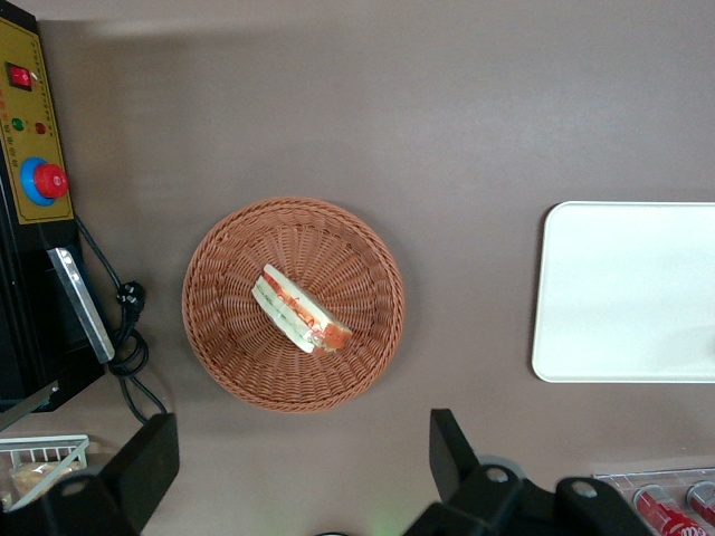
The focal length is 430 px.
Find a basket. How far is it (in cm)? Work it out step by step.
Location: (223, 334)
Opposite edges: (182, 305), (404, 305)
Span in pixels = 404 - 182 = 222 px
Physical span: about 29.4 cm
Depth = focal length * physical span / span in pixels = 430 * 29.4 / 222 = 56.9 cm
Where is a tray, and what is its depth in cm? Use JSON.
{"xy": [626, 289], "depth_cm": 61.5}
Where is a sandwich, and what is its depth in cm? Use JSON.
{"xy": [301, 308], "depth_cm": 53.0}
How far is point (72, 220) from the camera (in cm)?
58.6
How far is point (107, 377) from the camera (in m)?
0.647
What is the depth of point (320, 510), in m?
0.687
